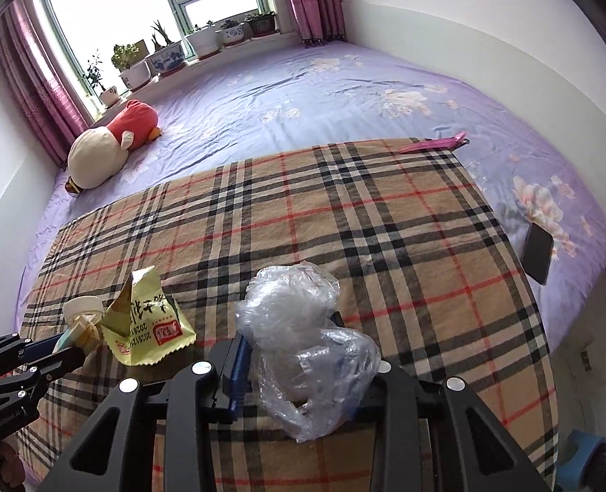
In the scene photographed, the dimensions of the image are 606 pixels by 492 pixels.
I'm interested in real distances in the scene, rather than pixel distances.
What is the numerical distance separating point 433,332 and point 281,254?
0.107 metres

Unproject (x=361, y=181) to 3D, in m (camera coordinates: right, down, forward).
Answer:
(0.048, -0.052, 0.198)

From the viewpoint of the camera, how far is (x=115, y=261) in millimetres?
198

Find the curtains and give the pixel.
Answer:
[43,88]

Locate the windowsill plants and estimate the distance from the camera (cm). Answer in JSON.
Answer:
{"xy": [162, 60], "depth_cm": 102.9}

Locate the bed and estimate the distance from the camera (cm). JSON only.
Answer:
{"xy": [335, 88], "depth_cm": 87.8}

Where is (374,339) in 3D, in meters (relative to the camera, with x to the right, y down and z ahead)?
(0.039, 0.050, 0.125)

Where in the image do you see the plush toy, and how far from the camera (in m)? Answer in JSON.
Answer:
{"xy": [109, 146], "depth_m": 0.754}

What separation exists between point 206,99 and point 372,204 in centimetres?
124.1

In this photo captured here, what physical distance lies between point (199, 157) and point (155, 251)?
649 mm

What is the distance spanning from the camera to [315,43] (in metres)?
1.242

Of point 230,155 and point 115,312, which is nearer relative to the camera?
point 115,312

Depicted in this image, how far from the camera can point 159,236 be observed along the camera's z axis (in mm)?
205

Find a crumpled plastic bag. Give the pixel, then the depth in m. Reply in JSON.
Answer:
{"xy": [306, 347], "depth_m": 0.087}

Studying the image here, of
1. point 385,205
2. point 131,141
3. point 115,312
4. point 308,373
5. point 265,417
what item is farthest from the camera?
point 131,141

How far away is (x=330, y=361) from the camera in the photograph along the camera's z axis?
0.080m

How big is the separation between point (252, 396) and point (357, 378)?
2.92 inches

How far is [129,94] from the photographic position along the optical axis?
1125 mm

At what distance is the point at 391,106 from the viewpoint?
0.731m

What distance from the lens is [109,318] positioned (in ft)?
0.414

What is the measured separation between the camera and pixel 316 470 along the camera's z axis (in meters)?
0.087

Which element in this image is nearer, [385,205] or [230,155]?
[385,205]
